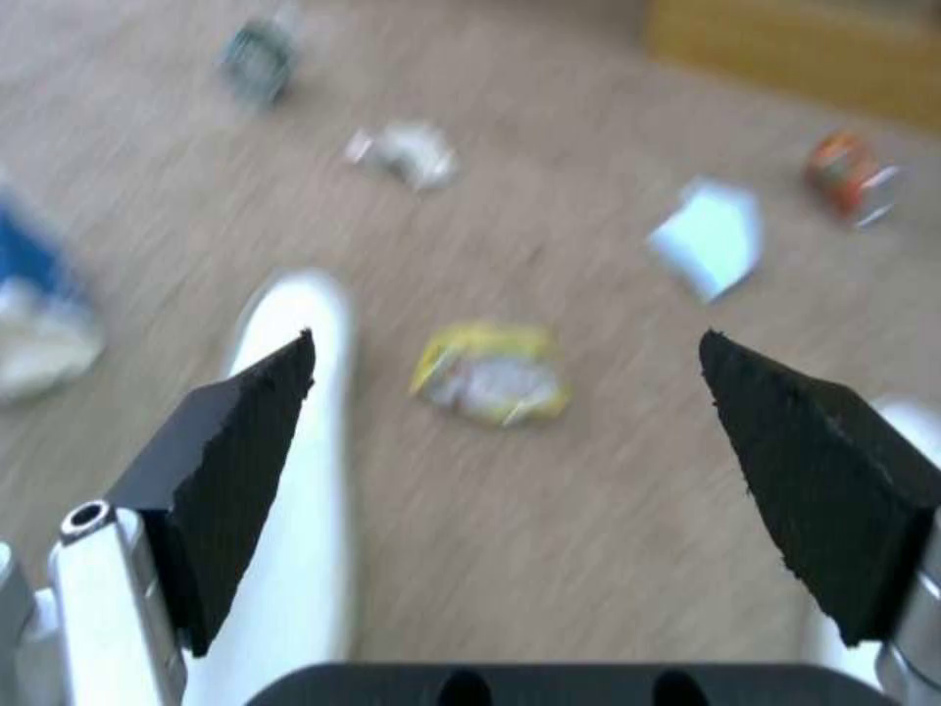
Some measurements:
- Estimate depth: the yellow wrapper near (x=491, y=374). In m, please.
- ~0.362 metres.
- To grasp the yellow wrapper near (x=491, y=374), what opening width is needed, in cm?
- ~8.2 centimetres.
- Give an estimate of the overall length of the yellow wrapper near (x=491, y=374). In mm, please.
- ~118 millimetres.
